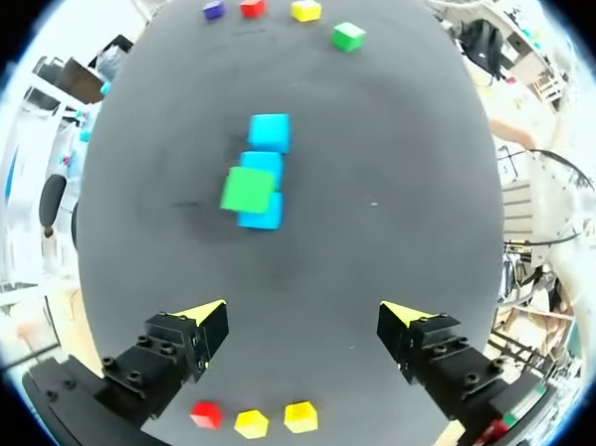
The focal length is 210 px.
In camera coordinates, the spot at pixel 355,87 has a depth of 8.0 in.
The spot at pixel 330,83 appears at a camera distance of 8.0 in.
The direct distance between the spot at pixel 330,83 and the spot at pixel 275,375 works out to 13.5 in.
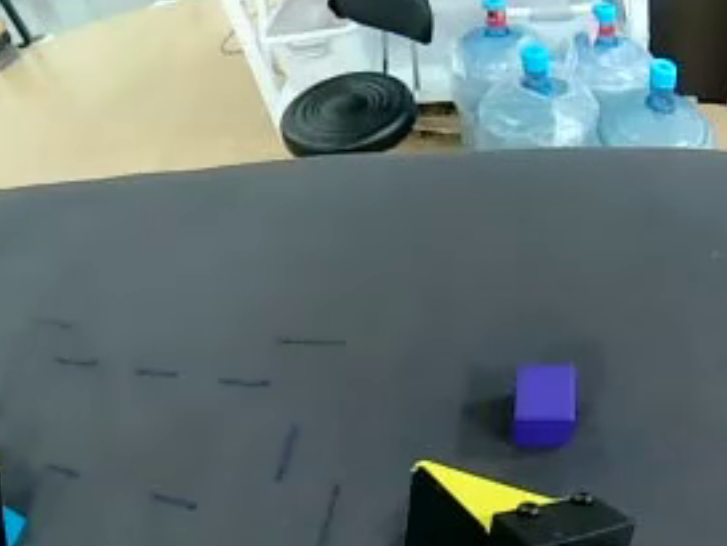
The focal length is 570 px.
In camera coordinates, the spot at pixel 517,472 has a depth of 10.5 in.
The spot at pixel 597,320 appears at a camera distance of 12.4 in.
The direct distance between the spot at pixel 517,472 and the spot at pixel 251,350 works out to 7.1 in.
